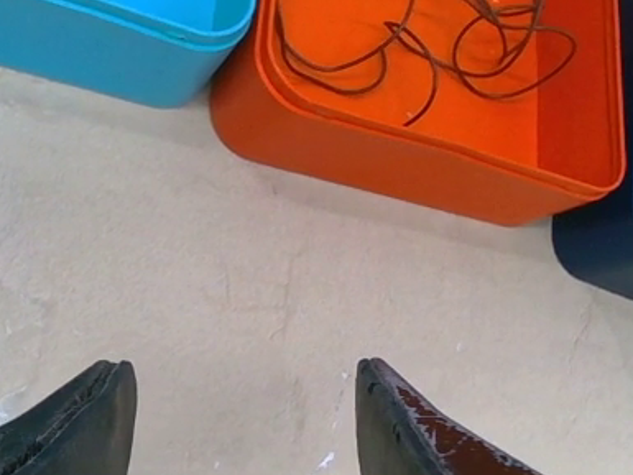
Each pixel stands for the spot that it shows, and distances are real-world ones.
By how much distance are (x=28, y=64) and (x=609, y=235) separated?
275 millimetres

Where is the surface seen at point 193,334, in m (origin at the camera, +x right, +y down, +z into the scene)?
(-0.050, 0.039, 0.279)

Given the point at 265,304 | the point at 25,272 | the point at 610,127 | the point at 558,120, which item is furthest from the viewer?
the point at 558,120

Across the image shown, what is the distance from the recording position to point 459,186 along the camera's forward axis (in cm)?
32.3

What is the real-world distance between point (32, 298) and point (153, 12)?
0.133 metres

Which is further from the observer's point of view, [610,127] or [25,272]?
[610,127]

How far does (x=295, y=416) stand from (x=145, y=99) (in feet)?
0.473

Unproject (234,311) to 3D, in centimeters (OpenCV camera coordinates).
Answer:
(-3.4, 3.1, 29.0)

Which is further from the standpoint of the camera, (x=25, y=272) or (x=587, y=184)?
(x=587, y=184)

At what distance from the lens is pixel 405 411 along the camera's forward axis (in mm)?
109

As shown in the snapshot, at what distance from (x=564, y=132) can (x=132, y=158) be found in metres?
0.222

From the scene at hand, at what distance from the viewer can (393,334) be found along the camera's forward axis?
323mm

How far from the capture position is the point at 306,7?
0.341 meters

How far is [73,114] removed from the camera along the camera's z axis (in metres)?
0.278

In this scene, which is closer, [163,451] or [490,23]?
[163,451]

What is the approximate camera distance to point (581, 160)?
1.167ft

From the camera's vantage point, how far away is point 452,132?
36.5cm

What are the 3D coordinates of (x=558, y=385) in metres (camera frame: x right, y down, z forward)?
(0.122, 0.075, 0.361)

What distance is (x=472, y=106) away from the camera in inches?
14.78

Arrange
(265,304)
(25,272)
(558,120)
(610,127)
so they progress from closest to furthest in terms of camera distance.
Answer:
1. (25,272)
2. (265,304)
3. (610,127)
4. (558,120)

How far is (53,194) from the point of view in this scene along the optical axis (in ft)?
0.875

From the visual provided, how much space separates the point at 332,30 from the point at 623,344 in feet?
0.750

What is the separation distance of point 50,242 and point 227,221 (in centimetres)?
7.3
